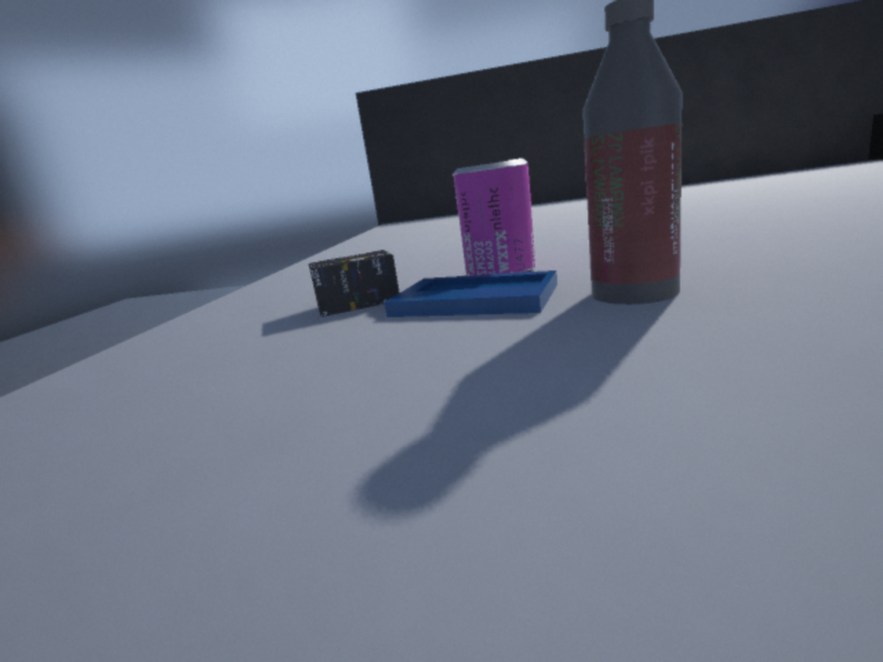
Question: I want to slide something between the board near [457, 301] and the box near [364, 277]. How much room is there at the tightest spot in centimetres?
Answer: 1.1

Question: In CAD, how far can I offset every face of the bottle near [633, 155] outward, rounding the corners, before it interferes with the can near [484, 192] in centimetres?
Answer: 10.0

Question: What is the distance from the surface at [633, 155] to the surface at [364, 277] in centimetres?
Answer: 24.1

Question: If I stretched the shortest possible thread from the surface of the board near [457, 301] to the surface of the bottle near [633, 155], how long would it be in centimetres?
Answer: 3.2

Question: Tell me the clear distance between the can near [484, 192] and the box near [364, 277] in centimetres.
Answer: 8.0

